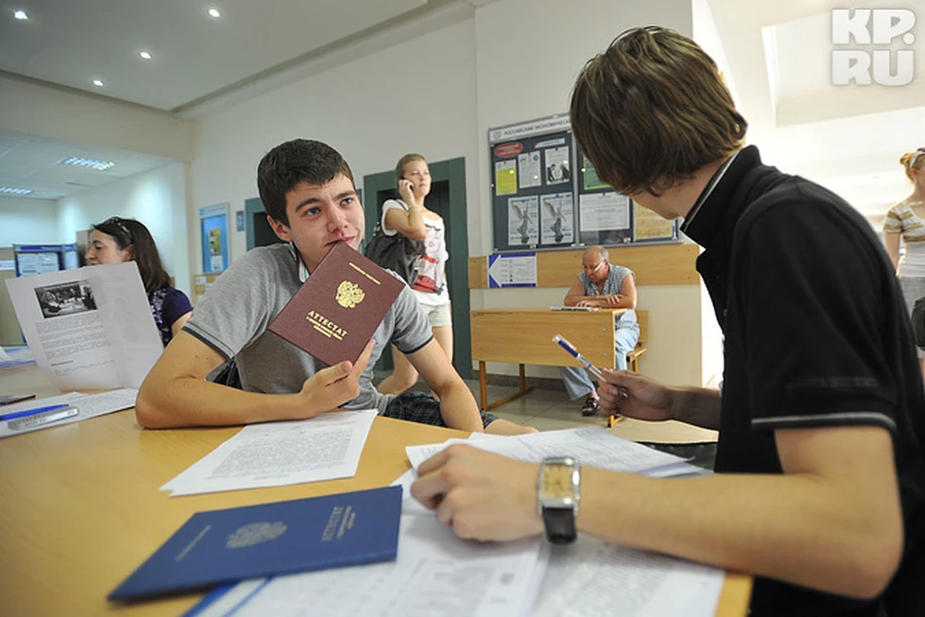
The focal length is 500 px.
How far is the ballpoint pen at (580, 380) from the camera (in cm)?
92.7
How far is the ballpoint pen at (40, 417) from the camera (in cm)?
100.1
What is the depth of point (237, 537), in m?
0.478
